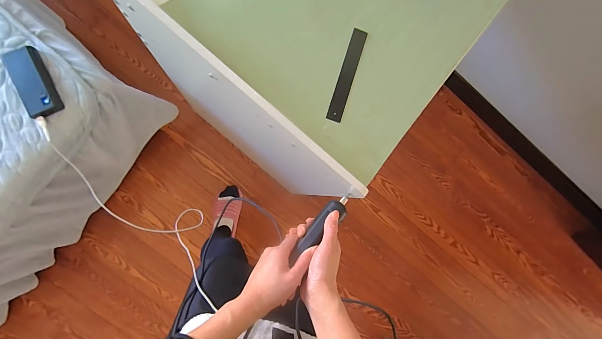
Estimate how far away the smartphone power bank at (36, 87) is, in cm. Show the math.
Opposite edges: (16, 49), (49, 115)
Real size ≈ 15.9 cm
Size in pixels = √((49 − 16)² + (115 − 49)²) = 74 px
Focal length ≈ 290 px
Depth = focal length × real size / size in pixels = 290 × 15.9 / 74 = 62.3 cm
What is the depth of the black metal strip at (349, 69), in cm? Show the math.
Opposite edges: (360, 30), (332, 121)
Real size ≈ 15.1 cm
Size in pixels = √((360 − 332)² + (121 − 30)²) = 95 px
Depth = focal length × real size / size in pixels = 290 × 15.1 / 95 = 46.1 cm
